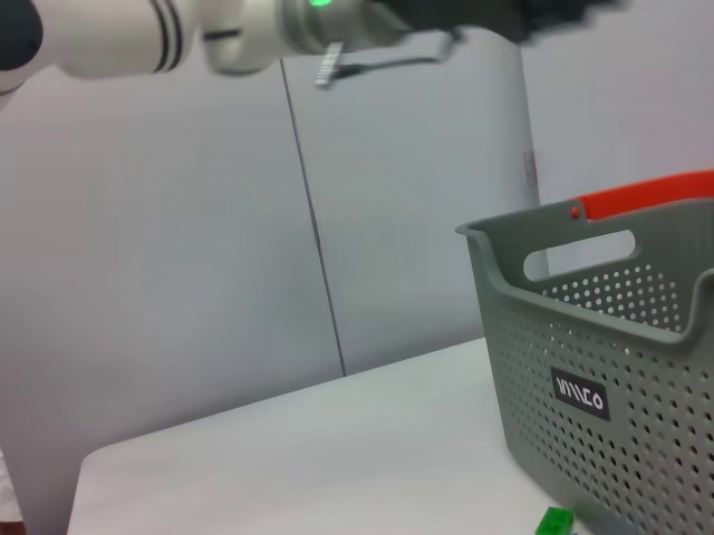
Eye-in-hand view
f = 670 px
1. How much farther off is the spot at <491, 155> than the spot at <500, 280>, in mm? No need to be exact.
around 398mm
